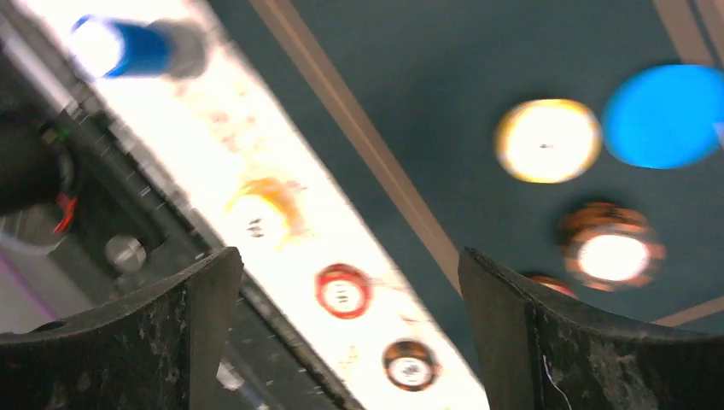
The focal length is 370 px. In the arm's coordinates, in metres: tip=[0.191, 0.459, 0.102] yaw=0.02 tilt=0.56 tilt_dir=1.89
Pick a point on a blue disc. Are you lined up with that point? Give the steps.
Blue disc: pixel (662, 117)
Going straight down, the gripper lands at: (382, 191)
Error right in the picture ≈ 0.140 m
Error up in the picture ≈ 0.047 m
Picture right, in the arm's axes = (cos(yaw), sin(yaw)) = (cos(0.02), sin(0.02)) = (1.000, 0.020)
Picture up, in the arm's axes = (-sin(yaw), cos(yaw)) = (-0.020, 1.000)
Move = error right × picture right + error up × picture up = 0.140 × (1.000, 0.020) + 0.047 × (-0.020, 1.000) = (0.139, 0.050) m
New position = tip + move = (0.191, 0.459) + (0.139, 0.050) = (0.330, 0.509) m
Distance to move = √(0.139² + 0.050²) = 0.148 m
Lined up (within 0.02 m)? 0.148 ≥ 0.02, so no
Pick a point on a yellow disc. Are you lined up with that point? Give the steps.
Yellow disc: pixel (549, 130)
Going straight down, the gripper lands at: (382, 191)
Error right in the picture ≈ 0.087 m
Error up in the picture ≈ 0.041 m
Picture right, in the arm's axes = (cos(yaw), sin(yaw)) = (cos(0.02), sin(0.02)) = (1.000, 0.020)
Picture up, in the arm's axes = (-sin(yaw), cos(yaw)) = (-0.020, 1.000)
Move = error right × picture right + error up × picture up = 0.087 × (1.000, 0.020) + 0.041 × (-0.020, 1.000) = (0.086, 0.043) m
New position = tip + move = (0.191, 0.459) + (0.086, 0.043) = (0.277, 0.502) m
Distance to move = √(0.086² + 0.043²) = 0.096 m
Lined up (within 0.02 m)? 0.096 ≥ 0.02, so no
